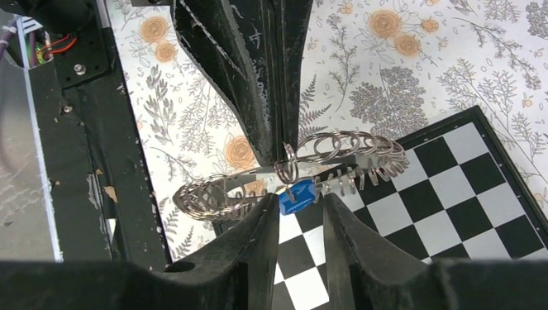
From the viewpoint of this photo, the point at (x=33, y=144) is forty-eight centimetres away.
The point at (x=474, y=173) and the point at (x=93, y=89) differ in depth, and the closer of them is the point at (x=474, y=173).
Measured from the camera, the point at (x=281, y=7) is thirteen centimetres away.
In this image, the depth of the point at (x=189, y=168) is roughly forty-three centimetres.
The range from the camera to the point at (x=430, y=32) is forty-two centimetres.
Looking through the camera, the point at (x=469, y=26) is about forty-two centimetres away.
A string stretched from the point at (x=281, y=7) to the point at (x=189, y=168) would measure thirty-three centimetres.
